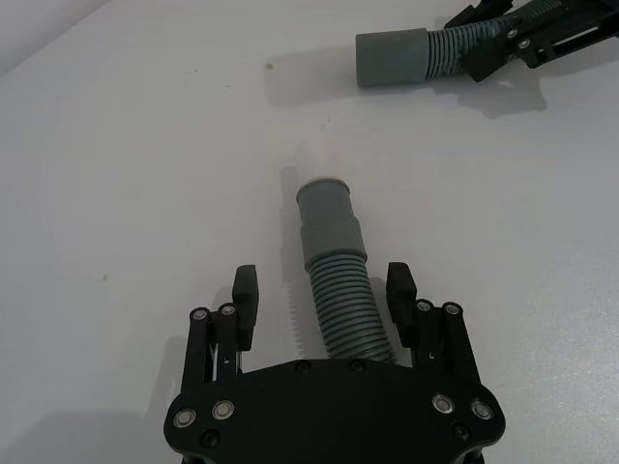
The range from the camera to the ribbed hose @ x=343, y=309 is 0.16 meters.
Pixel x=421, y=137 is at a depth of 0.22 meters.
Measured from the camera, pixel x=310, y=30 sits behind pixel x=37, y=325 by 0.09 meters.
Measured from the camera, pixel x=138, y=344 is 0.19 meters away.
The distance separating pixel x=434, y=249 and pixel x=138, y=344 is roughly 0.15 meters.
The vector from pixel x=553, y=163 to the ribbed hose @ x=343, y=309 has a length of 0.15 meters.
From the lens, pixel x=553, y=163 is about 0.21 meters away.
